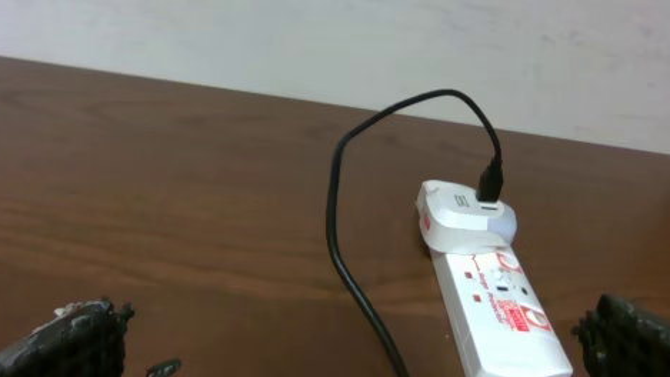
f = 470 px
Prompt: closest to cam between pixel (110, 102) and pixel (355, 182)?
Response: Pixel (355, 182).

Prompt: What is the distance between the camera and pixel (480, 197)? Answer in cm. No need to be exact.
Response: 35 cm.

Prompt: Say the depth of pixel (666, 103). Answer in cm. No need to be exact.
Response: 62 cm.

